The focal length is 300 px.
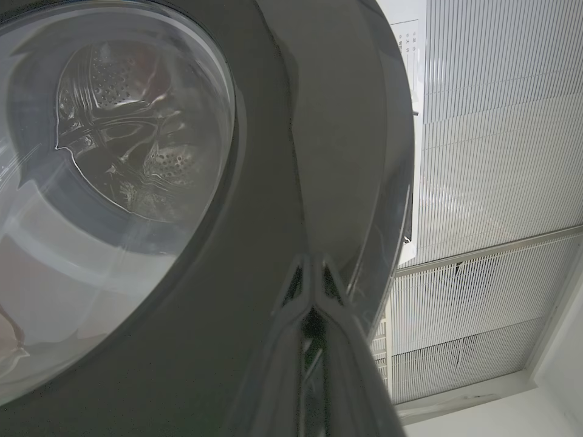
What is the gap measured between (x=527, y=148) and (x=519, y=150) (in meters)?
0.047

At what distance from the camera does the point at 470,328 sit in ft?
6.987

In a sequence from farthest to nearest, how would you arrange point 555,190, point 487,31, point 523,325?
point 523,325, point 555,190, point 487,31

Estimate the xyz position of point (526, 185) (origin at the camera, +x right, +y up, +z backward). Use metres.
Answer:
(1.373, 0.197, -1.626)

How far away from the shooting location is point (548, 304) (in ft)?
6.809

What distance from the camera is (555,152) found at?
61.07 inches

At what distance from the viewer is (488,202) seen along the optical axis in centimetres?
165.7

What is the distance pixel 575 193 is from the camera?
167.9 cm

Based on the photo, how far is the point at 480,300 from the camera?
79.11 inches

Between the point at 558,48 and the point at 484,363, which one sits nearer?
the point at 558,48

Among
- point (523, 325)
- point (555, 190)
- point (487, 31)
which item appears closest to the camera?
point (487, 31)

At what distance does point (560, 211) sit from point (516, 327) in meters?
1.014

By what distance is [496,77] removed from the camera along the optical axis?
1364 millimetres

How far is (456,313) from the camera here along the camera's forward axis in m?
2.047

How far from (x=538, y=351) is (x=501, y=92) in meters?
2.156

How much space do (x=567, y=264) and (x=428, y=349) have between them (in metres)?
1.178

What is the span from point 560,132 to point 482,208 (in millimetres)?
568

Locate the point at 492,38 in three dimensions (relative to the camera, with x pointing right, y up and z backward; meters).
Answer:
(0.913, 0.825, -1.291)

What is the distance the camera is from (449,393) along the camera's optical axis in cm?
244.1

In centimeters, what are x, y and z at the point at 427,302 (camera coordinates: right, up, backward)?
(95.4, -59.4, -198.8)

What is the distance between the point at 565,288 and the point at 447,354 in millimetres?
1002

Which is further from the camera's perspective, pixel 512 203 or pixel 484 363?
pixel 484 363
